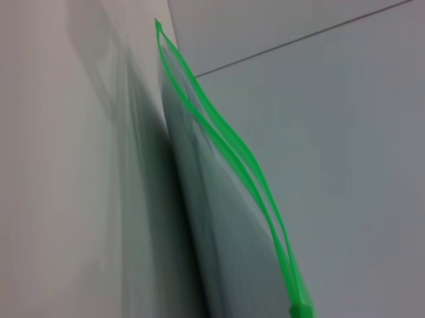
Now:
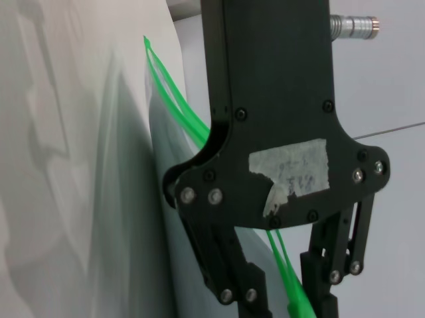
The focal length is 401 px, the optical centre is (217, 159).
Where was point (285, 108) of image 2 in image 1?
out of view
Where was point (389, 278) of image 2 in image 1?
[383, 158]
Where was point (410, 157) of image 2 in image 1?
[401, 36]
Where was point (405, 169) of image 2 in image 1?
[396, 49]
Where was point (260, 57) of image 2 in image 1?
out of view
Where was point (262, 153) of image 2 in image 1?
out of view
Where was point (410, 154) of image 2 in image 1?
[401, 34]
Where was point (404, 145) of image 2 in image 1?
[395, 25]
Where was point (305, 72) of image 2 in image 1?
out of view
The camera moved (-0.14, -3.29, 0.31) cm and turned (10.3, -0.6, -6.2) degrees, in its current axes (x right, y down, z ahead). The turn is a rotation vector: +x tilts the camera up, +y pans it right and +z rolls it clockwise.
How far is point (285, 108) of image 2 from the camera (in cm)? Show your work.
Match in image 1: out of view, so can't triangulate
Estimated depth ≈ 13.5 cm
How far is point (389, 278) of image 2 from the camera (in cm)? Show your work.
Match in image 1: (383, 158)
Lens distortion: small
Corrected for the turn = (383, 158) rotated by (-10.3, 0.6, 6.2) degrees = (386, 250)
Disparity in y = 250 − 278 = -28 px
Pixels from centre = 250 − 159 = 91 px
Depth = (focal length × move down − pixels from centre × move ahead) ÷ disparity = (401 × (-3.29) − 91 × 0.31) ÷ (-28) = (-1319.29 − 28.21) ÷ (-28) = -1347.5 ÷ (-28) = 48.1 cm
